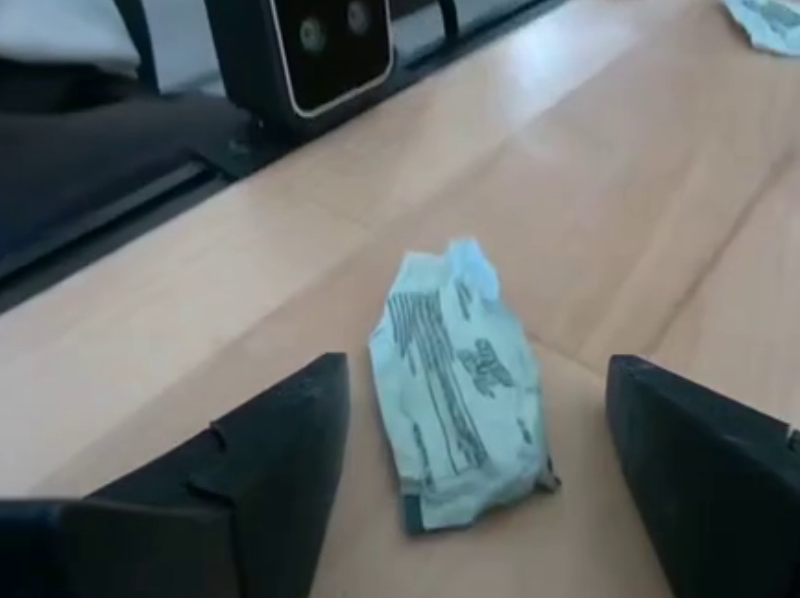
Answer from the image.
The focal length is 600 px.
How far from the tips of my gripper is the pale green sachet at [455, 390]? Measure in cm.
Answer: 0.5 cm.
